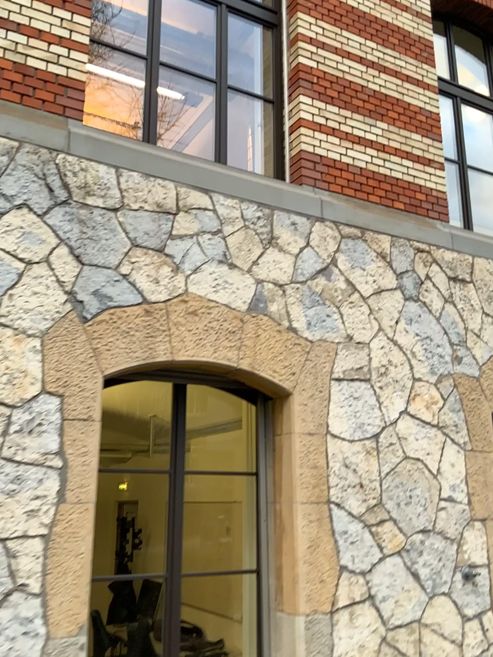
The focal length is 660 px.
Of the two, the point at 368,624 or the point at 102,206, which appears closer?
the point at 102,206

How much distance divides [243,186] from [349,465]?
6.78 ft

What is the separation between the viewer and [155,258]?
13.7 feet

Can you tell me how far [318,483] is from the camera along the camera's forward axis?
432cm

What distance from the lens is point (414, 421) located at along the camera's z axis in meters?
4.93

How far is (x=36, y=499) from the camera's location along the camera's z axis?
3493 mm

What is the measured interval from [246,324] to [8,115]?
196 cm

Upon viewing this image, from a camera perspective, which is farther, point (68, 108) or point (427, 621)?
point (427, 621)

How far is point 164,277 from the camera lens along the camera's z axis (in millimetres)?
4203

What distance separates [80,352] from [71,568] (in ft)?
3.77

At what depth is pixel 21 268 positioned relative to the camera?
12.2ft

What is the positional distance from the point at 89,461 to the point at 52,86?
2.37m

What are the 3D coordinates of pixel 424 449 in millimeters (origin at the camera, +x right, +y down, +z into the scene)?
(1310, 890, 4920)

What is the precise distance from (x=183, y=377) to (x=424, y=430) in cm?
191

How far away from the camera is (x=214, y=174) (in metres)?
4.59

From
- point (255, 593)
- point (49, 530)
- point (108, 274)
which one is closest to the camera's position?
point (49, 530)

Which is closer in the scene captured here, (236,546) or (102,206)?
(102,206)

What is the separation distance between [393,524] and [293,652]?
1.10 metres

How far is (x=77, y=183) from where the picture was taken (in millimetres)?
3978

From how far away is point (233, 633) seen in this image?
4769 millimetres

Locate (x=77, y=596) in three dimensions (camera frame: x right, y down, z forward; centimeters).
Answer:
(-88, 139, 348)

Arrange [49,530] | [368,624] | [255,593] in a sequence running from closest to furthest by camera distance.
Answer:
[49,530]
[368,624]
[255,593]

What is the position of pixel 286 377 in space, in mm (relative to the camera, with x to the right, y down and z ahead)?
(270, 327, 4437)
